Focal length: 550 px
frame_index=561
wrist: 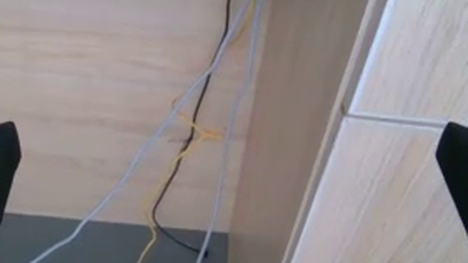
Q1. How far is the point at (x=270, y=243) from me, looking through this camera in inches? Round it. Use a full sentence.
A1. From the viewpoint of this photo, the point at (x=270, y=243) is 26 inches away.

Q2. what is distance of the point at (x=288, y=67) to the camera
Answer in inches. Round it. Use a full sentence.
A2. The z-distance from the camera to the point at (x=288, y=67) is 26 inches.

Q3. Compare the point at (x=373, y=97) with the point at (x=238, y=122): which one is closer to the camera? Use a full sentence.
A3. Looking at the point at (x=373, y=97) and the point at (x=238, y=122), the camera sits closer to the point at (x=373, y=97).

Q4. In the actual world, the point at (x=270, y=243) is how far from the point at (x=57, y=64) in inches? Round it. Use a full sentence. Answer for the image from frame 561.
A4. The Euclidean distance from the point at (x=270, y=243) to the point at (x=57, y=64) measures 23 inches.

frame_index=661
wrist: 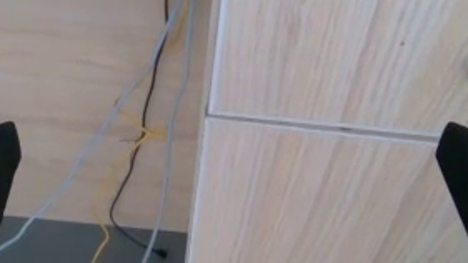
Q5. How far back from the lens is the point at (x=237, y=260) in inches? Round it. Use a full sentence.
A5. The image puts the point at (x=237, y=260) at a depth of 20 inches.

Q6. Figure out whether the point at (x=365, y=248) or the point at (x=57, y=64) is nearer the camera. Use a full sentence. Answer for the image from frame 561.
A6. In the comparison between the point at (x=57, y=64) and the point at (x=365, y=248), the closer to the camera is the point at (x=365, y=248).

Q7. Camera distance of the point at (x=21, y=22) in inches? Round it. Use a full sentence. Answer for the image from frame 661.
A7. The depth of the point at (x=21, y=22) is 38 inches.

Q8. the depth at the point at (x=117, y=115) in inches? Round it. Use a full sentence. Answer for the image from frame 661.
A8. The z-distance from the camera to the point at (x=117, y=115) is 43 inches.

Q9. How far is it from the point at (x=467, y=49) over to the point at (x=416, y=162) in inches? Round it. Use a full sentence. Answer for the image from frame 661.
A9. The distance from the point at (x=467, y=49) to the point at (x=416, y=162) is 4 inches.

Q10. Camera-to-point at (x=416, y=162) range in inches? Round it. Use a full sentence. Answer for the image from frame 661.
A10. The camera's distance to the point at (x=416, y=162) comes out to 17 inches.

